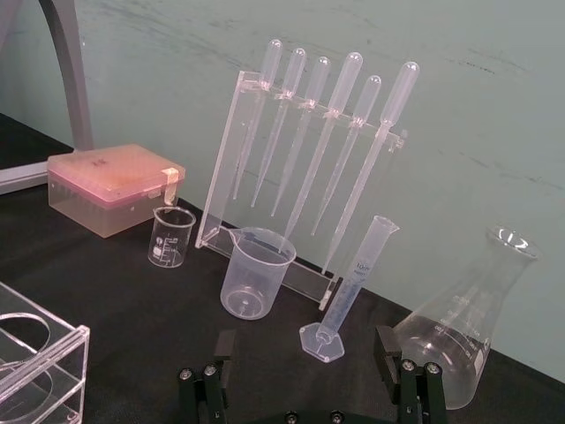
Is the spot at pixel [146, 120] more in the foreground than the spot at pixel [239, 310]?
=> No.
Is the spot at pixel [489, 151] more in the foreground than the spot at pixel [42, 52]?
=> Yes.
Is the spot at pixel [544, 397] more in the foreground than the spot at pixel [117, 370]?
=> No.
